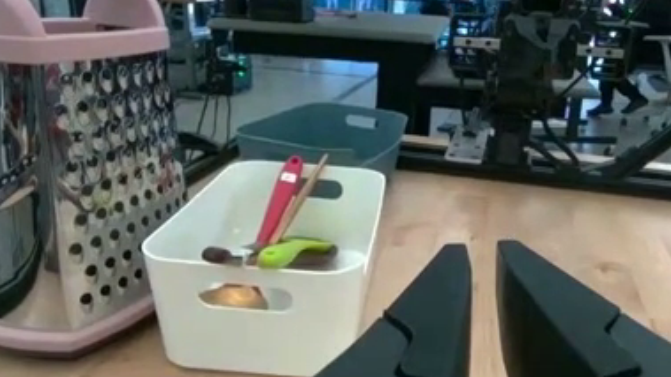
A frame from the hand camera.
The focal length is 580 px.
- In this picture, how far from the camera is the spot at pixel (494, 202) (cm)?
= 66.6
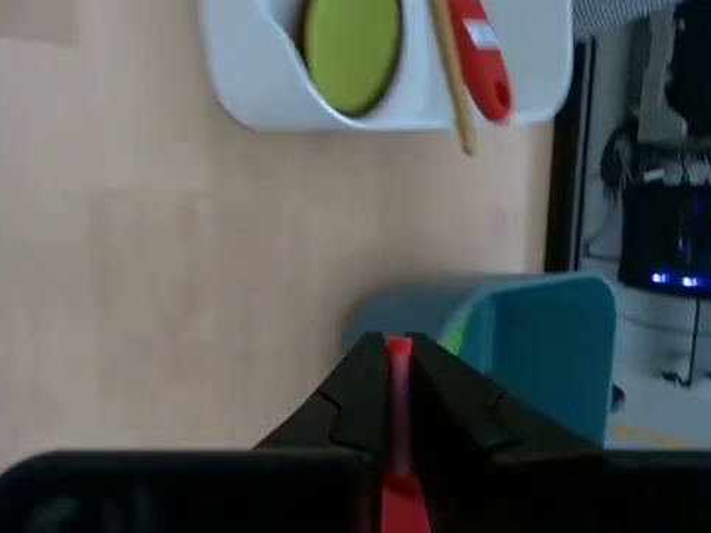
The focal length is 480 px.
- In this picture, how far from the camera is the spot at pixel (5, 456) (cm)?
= 17.2
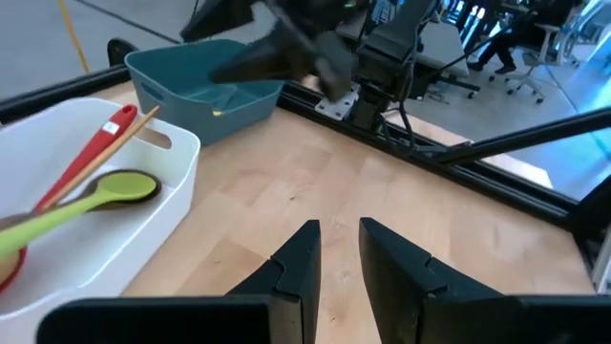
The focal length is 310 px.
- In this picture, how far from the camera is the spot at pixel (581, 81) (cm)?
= 391.7
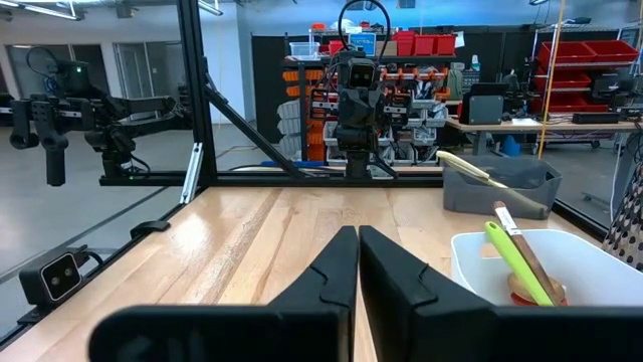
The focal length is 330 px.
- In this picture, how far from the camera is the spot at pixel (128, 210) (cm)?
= 268.9
